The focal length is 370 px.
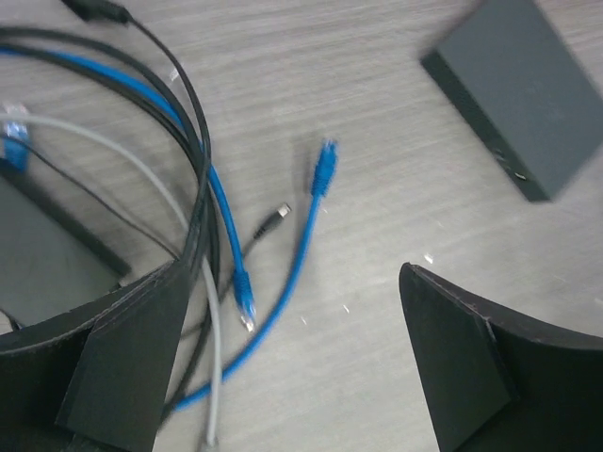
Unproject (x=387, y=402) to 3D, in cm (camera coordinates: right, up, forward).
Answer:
(6.8, -14.0, 29.4)

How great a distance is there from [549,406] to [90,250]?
22.8 cm

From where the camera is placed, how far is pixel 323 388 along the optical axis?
283 millimetres

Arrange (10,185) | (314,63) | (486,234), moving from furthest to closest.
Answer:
1. (486,234)
2. (314,63)
3. (10,185)

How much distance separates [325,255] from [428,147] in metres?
0.124

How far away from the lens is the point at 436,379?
11.1 centimetres

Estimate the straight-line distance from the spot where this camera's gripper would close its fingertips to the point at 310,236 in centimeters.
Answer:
13.2

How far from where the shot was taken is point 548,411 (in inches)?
2.48

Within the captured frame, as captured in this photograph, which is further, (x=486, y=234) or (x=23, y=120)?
(x=486, y=234)

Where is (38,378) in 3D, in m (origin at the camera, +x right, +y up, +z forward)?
(-0.045, -0.026, 0.063)

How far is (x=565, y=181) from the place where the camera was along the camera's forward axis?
1.001 ft

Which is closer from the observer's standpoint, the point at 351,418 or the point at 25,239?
the point at 25,239

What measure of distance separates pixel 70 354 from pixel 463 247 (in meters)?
0.299

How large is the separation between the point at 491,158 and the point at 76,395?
33.2cm

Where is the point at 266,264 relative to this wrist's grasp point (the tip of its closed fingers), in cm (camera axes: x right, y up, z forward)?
(-2.3, -0.8, 12.5)

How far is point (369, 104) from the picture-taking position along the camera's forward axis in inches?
11.50

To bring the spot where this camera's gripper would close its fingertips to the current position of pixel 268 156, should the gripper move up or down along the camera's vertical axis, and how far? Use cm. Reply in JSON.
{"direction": "up", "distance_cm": 7.1}

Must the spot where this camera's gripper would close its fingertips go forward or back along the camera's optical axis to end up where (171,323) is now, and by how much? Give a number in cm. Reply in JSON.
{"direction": "back", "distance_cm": 2.1}

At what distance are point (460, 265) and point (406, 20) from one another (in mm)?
207

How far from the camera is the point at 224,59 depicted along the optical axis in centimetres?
26.9

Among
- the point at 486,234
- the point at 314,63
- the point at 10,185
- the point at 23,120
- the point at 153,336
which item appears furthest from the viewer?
the point at 486,234

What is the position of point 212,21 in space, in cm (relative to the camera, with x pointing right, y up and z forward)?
(-6.5, 15.1, 26.7)

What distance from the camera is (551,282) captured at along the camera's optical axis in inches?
12.92

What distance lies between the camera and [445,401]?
10.5cm

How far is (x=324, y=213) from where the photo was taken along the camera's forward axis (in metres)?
0.284

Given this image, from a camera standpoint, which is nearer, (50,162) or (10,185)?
(10,185)

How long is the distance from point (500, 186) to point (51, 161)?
1.137ft
